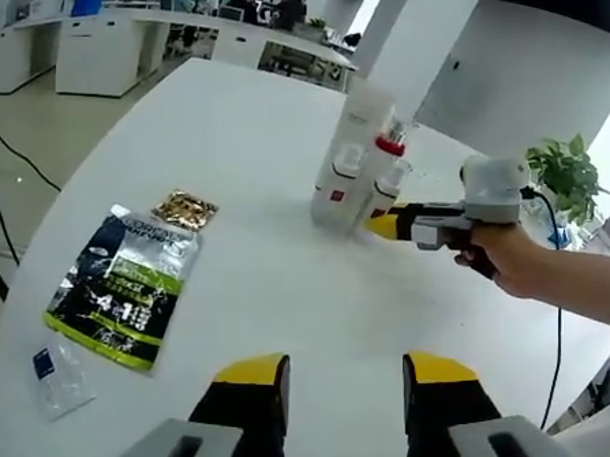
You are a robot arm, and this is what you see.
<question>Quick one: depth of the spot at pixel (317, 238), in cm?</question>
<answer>Approx. 35.6 centimetres.</answer>
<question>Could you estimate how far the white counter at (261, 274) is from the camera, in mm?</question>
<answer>Approx. 287 millimetres.</answer>
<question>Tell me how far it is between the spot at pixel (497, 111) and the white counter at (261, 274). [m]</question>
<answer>Approx. 3.113 metres.</answer>
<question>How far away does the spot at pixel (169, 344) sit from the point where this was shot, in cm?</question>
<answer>Approx. 20.1 centimetres.</answer>
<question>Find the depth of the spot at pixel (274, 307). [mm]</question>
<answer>Approx. 263 millimetres.</answer>
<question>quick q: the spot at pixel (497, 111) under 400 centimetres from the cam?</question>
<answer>Yes.</answer>
